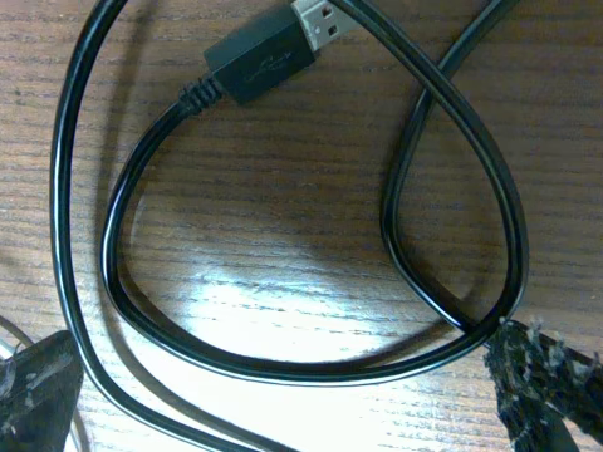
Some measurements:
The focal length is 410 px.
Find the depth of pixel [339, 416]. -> 0.12 metres
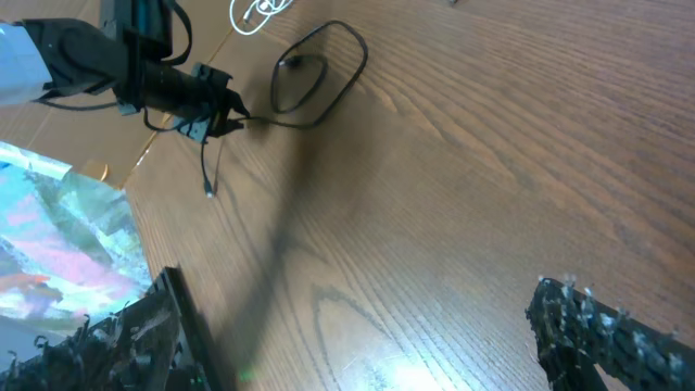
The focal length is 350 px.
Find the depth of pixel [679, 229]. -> 0.24 metres
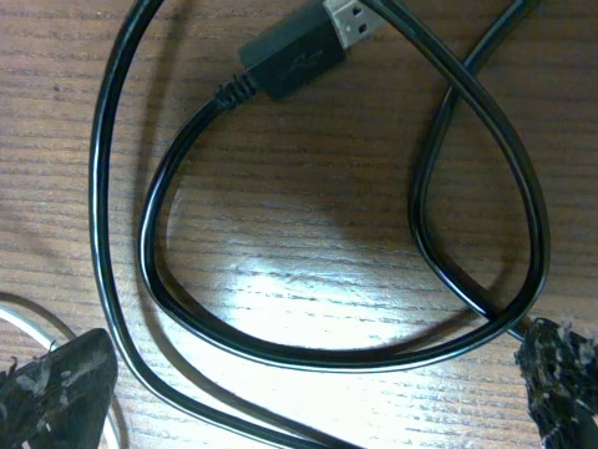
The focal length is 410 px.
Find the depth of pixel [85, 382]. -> 0.08 metres
